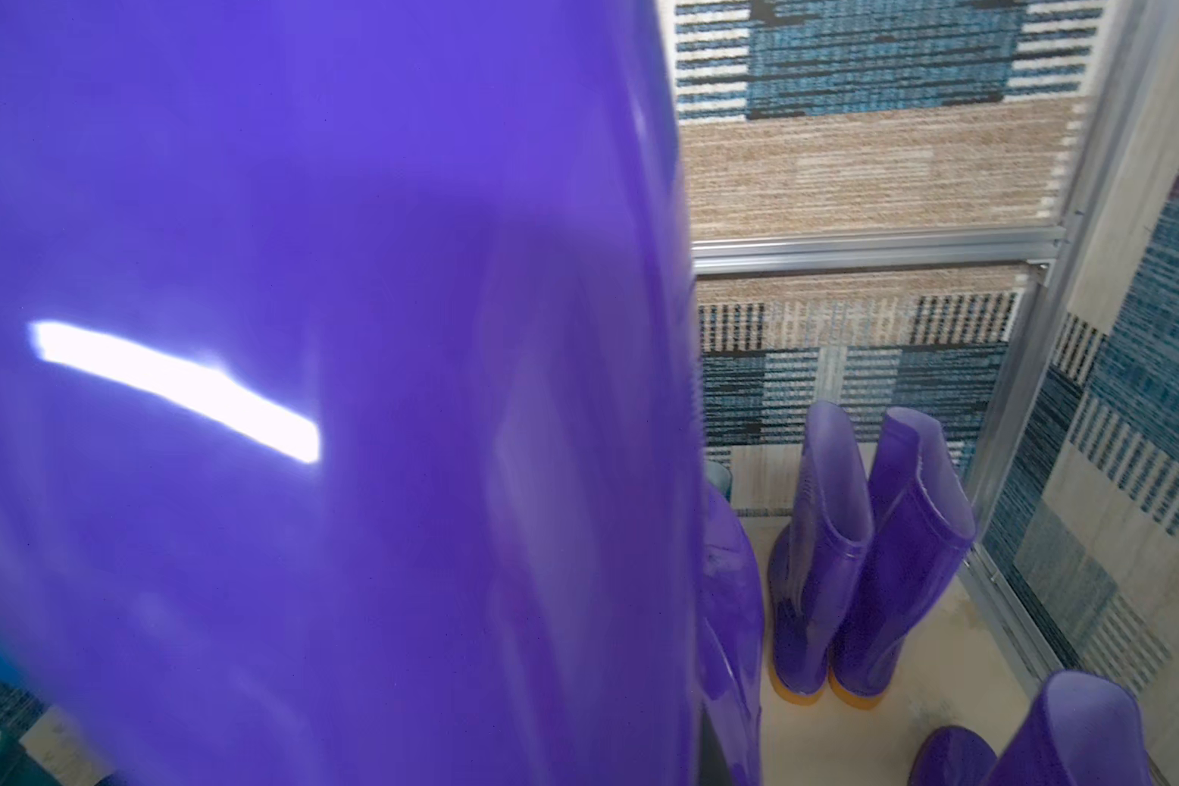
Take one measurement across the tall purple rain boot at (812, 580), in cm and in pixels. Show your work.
Physical size ≈ 28.2 cm
Edge pixels: (782, 696), (853, 425)
Apparent size = √((853 - 782)² + (696 - 425)²) = 280 px
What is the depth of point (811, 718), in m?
0.536
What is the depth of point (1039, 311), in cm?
59.6
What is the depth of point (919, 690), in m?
0.553
